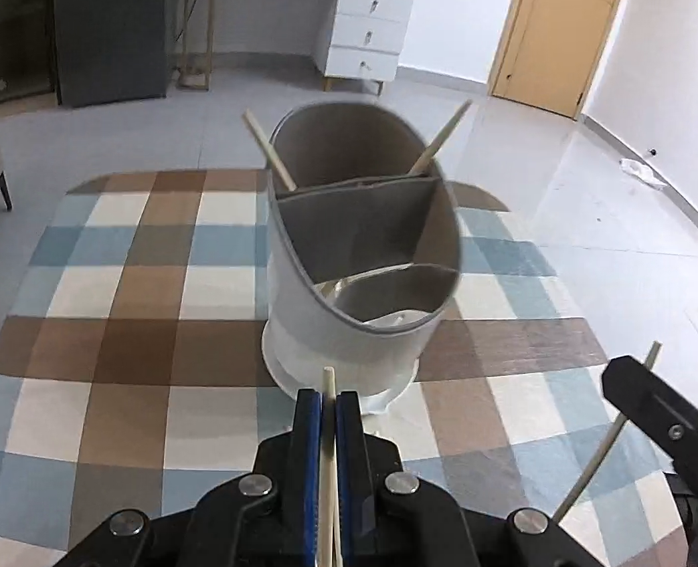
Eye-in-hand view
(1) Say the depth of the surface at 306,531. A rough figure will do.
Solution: About 7 centimeters.
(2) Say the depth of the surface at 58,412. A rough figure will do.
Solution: About 23 centimeters.
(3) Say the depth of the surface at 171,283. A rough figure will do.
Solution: About 34 centimeters.
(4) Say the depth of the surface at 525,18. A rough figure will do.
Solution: About 206 centimeters.
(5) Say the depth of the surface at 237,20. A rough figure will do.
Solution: About 178 centimeters.
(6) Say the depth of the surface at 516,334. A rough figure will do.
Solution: About 37 centimeters.
